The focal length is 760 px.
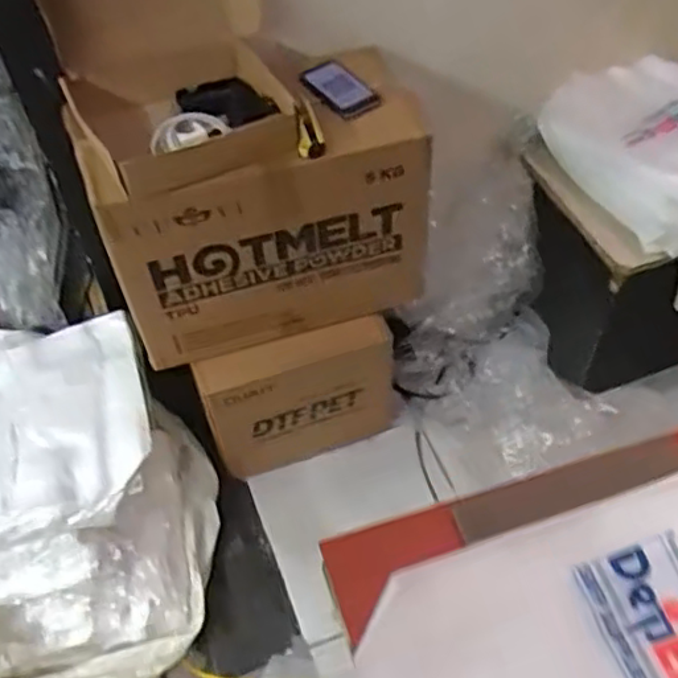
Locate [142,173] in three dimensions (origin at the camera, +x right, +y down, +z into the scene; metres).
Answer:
(-0.267, -0.223, 1.115)

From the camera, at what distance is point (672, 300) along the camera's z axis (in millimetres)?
1516

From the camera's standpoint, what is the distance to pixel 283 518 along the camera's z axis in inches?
64.48

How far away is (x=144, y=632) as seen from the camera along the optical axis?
138.5 cm

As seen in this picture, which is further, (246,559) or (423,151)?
(246,559)

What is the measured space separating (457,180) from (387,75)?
375 millimetres

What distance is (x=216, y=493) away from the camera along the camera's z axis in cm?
158.2

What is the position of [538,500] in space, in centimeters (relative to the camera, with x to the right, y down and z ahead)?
(17.5, 14.1, 63.6)

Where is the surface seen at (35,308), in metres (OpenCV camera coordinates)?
(-0.603, -0.052, 1.605)

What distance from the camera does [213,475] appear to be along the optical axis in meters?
1.613

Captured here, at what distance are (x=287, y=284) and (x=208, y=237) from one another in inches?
7.60

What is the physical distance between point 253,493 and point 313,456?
0.515 feet

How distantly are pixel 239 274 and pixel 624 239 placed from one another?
0.734 metres

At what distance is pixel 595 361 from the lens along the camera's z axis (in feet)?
5.424

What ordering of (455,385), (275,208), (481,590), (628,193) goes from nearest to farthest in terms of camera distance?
(481,590), (275,208), (628,193), (455,385)

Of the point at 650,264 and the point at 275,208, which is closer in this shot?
the point at 275,208

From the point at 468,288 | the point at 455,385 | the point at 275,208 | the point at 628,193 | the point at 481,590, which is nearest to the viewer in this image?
the point at 481,590

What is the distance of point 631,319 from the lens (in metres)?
1.555

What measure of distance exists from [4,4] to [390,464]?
3.487ft

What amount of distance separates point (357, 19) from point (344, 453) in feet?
2.876

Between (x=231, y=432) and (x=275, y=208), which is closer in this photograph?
(x=275, y=208)

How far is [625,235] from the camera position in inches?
57.00

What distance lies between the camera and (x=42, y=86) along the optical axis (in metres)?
1.307
